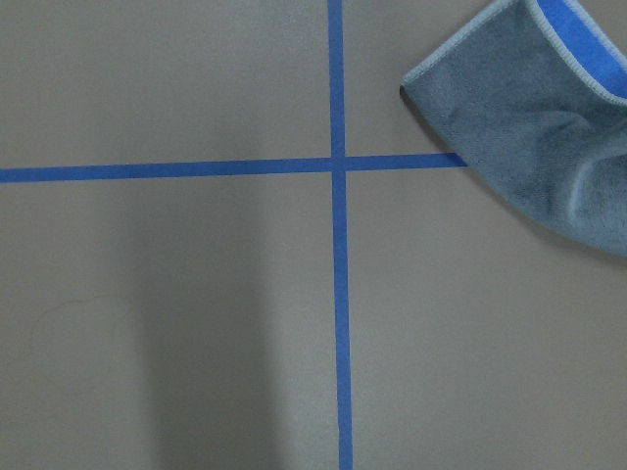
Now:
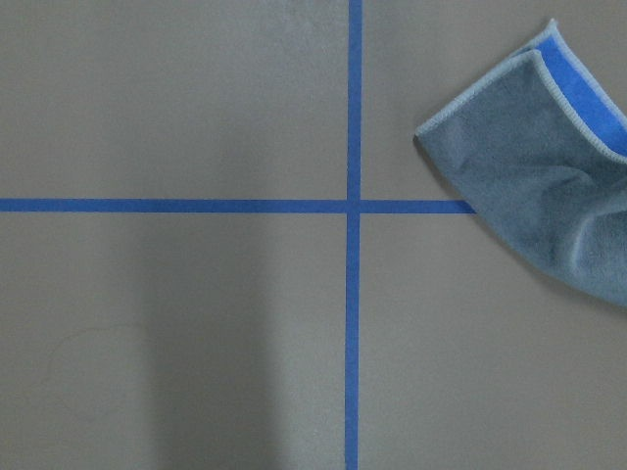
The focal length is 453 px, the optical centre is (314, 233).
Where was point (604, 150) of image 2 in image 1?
[603, 93]
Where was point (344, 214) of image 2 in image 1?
[329, 173]
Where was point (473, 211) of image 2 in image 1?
[464, 163]
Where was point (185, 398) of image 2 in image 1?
[173, 367]
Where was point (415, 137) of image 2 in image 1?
[401, 87]
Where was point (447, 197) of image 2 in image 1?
[436, 150]
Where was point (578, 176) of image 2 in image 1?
[575, 121]
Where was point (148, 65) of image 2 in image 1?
[118, 23]
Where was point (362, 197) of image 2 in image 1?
[348, 153]
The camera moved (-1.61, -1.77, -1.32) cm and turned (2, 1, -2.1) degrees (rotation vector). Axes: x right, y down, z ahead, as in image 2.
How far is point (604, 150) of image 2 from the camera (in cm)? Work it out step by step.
In image 1: (603, 93)
Lens distortion: small
Corrected for the turn = (603, 93) rotated by (-2, -1, 2.1) degrees = (594, 122)
Disparity in y = 122 - 150 = -28 px
Pixels from centre = 122 - 233 = -111 px
Depth = (focal length * move down - pixels from centre * move ahead) / disparity = (453 * (-1.77) - (-111) * (-1.32)) / (-28) = (-801.81 - 146.52) / (-28) = -948.33 / (-28) = 33.9 cm
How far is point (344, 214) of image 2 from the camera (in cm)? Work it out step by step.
In image 1: (329, 173)
Lens distortion: small
Corrected for the turn = (329, 173) rotated by (-2, -1, 2.1) degrees = (323, 189)
Disparity in y = 189 - 214 = -25 px
Pixels from centre = 189 - 233 = -44 px
Depth = (focal length * move down - pixels from centre * move ahead) / disparity = (453 * (-1.77) - (-44) * (-1.32)) / (-25) = (-801.81 - 58.08) / (-25) = -859.89 / (-25) = 34.4 cm
